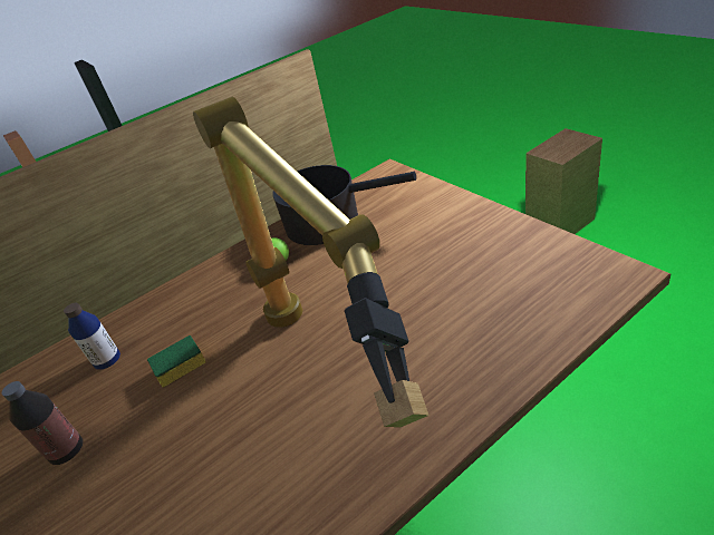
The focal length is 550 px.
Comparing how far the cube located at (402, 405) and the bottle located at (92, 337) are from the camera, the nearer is the cube.
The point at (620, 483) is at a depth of 1.71 m.
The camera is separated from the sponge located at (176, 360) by 1.07 m.
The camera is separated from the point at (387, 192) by 1.49 m.
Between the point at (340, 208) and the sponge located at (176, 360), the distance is 0.51 m.
